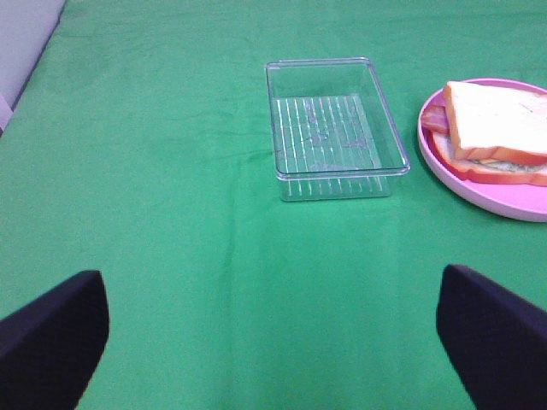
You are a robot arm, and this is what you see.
(1) If the hand keeps moving straight where it points, how far until the fingertips are level with the plate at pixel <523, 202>?
A. 16.3 centimetres
B. 30.2 centimetres
Solution: B. 30.2 centimetres
(2) Do we move right or left to line up with the plate?
A. left
B. right
Solution: B. right
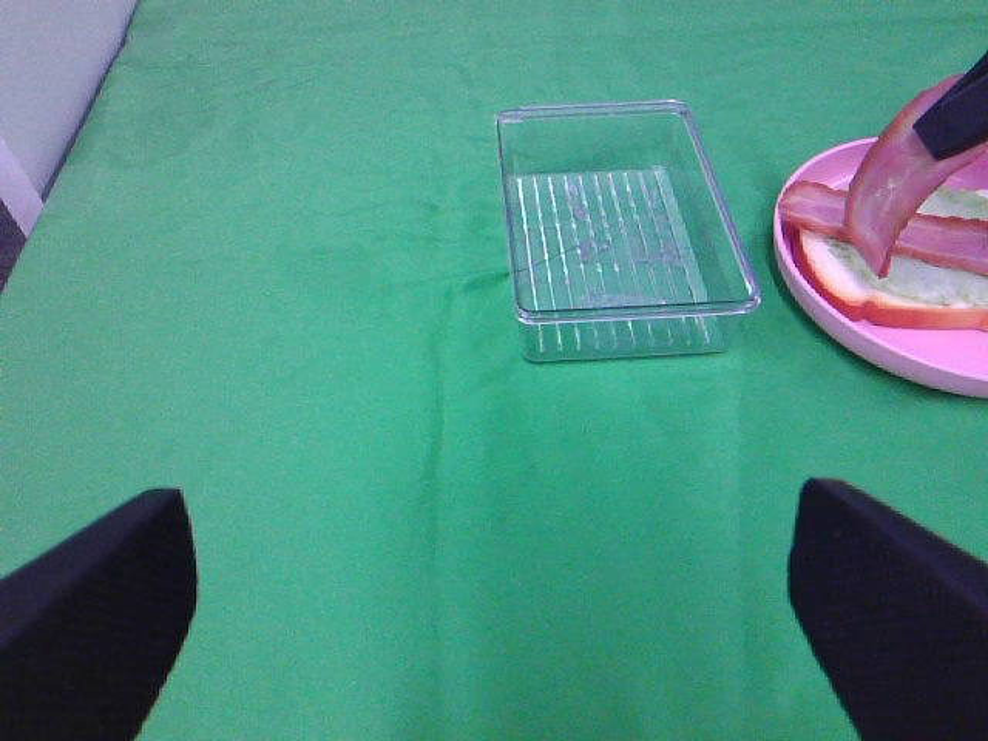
(3) If the hand keeps moving straight where it points, how far until the fingertips are level with the bacon strip at pixel <900, 173>?
A. 31.3 centimetres
B. 52.4 centimetres
Solution: A. 31.3 centimetres
(4) Do we move right or left to line up with the plate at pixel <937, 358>?
A. right
B. left
Solution: A. right
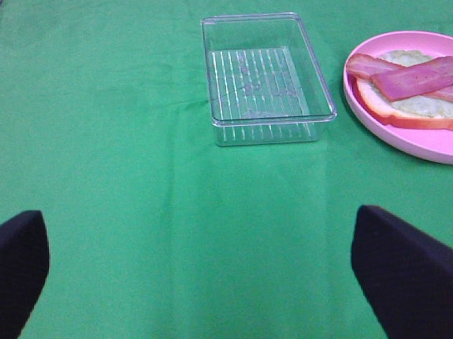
(5) If the hand keeps moving straight where it points, how far until the fingertips are level with the plate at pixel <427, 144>?
A. 114.7 centimetres
B. 47.0 centimetres
C. 30.1 centimetres
D. 73.4 centimetres
Solution: C. 30.1 centimetres
(6) Do we move right or left to line up with the plate?
A. left
B. right
Solution: B. right
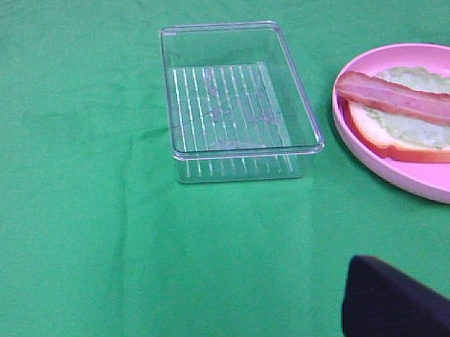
(7) If the hand keeps moving straight where it points, how far until the fingertips are level with the plate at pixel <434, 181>?
A. 69.1 centimetres
B. 45.6 centimetres
C. 30.1 centimetres
D. 104.8 centimetres
Solution: C. 30.1 centimetres
(8) Do we move right or left to line up with the bread slice?
A. right
B. left
Solution: A. right
